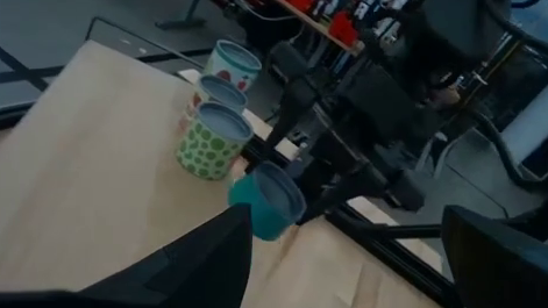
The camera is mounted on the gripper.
My fingers vs the green-patterned can seen at x=218, y=136: how far apart, left to right? I need it in cm. Answer in JSON. Count left as positive.
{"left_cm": 11.2}
